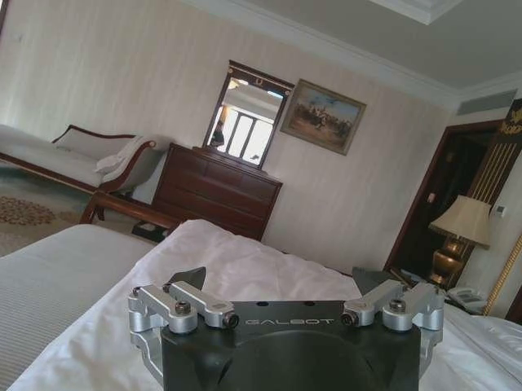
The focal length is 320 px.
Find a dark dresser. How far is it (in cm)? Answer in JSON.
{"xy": [204, 185], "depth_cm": 311.6}
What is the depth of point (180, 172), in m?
3.089
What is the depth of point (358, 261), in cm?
376.7
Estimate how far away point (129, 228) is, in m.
2.966
